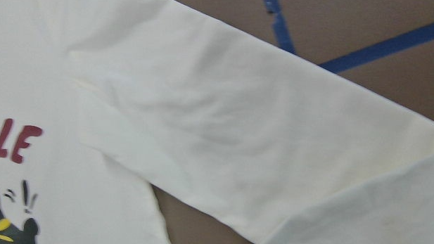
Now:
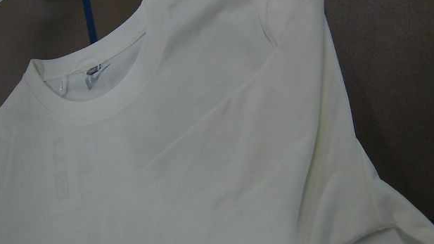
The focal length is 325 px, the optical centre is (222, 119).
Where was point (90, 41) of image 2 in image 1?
out of view
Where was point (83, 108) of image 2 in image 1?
out of view
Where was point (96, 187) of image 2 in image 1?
out of view
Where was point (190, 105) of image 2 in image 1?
out of view
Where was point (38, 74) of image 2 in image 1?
out of view
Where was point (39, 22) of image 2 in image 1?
out of view
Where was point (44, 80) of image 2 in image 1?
out of view
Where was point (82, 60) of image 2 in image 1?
out of view
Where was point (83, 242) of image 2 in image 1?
out of view
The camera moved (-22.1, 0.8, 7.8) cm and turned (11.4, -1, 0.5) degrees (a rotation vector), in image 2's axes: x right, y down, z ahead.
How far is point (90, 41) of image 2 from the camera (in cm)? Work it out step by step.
In image 1: out of view, so can't triangulate
Depth ≈ 36.0 cm
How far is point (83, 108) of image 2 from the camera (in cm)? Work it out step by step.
In image 1: out of view, so can't triangulate
Depth ≈ 34.8 cm
